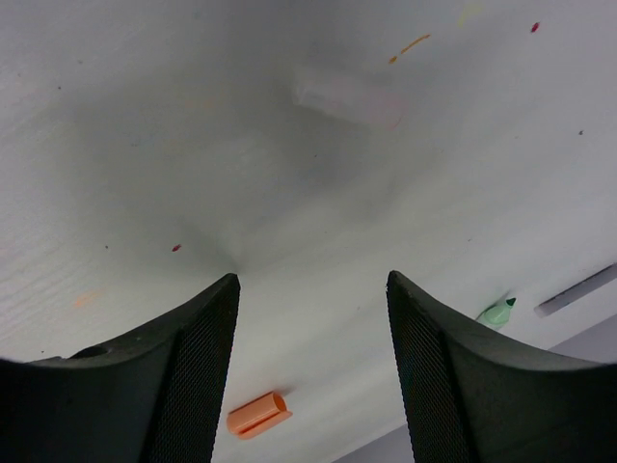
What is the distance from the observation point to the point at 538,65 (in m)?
0.129

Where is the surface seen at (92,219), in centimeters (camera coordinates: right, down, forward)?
(-6.5, -0.4, 11.0)

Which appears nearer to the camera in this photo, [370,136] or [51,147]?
[51,147]

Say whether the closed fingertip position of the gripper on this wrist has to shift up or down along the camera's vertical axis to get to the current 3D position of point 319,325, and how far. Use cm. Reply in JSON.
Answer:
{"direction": "down", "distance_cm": 3.4}

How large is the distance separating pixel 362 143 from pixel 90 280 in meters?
0.103

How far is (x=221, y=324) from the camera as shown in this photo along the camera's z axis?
123 millimetres

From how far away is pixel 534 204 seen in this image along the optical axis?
201mm

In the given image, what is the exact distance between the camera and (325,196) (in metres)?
0.139

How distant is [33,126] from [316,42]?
0.071m

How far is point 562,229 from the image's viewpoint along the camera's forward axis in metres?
0.239

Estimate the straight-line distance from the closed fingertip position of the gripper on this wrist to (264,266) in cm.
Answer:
2.1

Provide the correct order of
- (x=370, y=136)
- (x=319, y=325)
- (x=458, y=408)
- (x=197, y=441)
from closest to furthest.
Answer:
(x=458, y=408) → (x=197, y=441) → (x=370, y=136) → (x=319, y=325)

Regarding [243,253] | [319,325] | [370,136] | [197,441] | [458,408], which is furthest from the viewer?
[319,325]

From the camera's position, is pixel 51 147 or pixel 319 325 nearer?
pixel 51 147

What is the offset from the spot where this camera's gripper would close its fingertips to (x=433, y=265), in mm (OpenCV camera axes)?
(68, 0, 61)

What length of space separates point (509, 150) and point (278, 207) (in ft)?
0.333

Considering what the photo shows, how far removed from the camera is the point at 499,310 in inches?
11.56

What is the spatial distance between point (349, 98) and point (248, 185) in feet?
0.136

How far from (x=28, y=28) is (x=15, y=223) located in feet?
0.177

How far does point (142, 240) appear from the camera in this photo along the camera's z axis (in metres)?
0.123

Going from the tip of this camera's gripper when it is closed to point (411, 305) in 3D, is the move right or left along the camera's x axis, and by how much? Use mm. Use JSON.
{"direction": "right", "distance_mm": 30}

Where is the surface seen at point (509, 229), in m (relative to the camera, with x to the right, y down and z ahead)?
(0.110, -0.002, 0.212)

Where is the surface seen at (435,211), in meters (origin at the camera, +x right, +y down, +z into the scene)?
(0.055, -0.010, 0.172)

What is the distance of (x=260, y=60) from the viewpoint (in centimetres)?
9.4

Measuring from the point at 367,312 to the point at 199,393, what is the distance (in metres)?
0.139

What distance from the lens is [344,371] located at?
0.289m

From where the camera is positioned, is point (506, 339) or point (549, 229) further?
point (549, 229)
